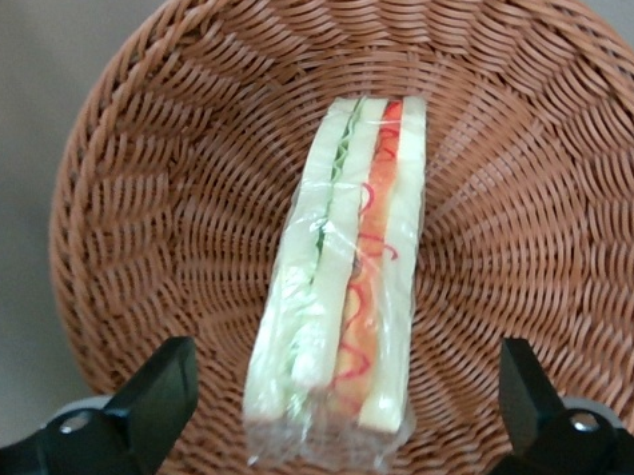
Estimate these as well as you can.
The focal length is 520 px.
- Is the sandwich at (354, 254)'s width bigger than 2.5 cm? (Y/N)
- Y
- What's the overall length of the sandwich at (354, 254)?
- 15.3 cm
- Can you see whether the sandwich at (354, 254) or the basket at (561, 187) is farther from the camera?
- The basket
